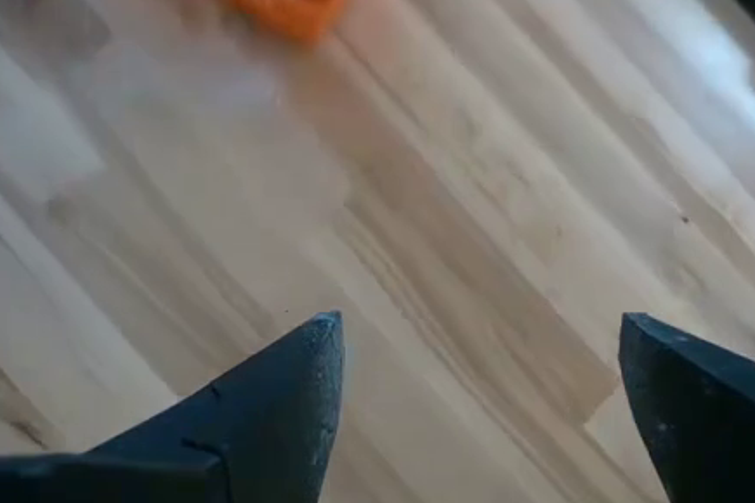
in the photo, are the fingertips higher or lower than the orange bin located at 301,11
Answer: lower
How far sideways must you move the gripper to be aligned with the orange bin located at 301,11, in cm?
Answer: left: 7.1
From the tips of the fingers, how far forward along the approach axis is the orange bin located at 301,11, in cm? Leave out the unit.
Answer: 17.8
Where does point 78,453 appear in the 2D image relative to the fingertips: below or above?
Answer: below
